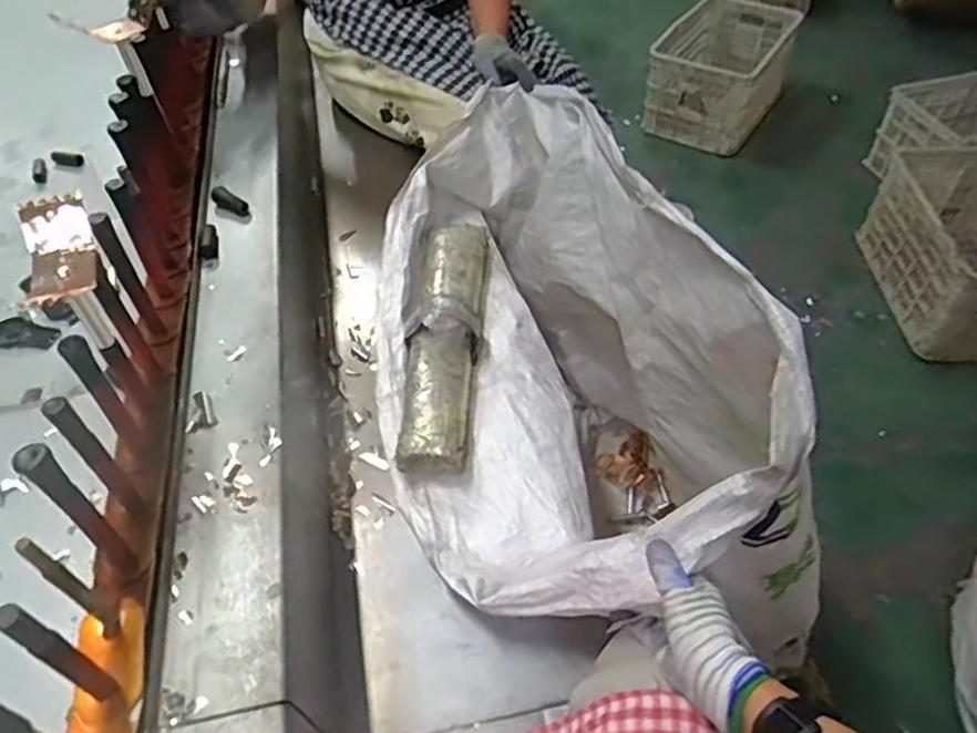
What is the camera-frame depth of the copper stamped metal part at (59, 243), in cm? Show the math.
Opposite edges: (56, 195), (56, 302)
True size parallel to the image plane ≈ 8.1 cm
Apparent size = 302 - 195 = 107 px
Focal length ≈ 700 px
Distance from the camera = focal length * true size / apparent size = 700 * 8.1 / 107 = 53.0 cm
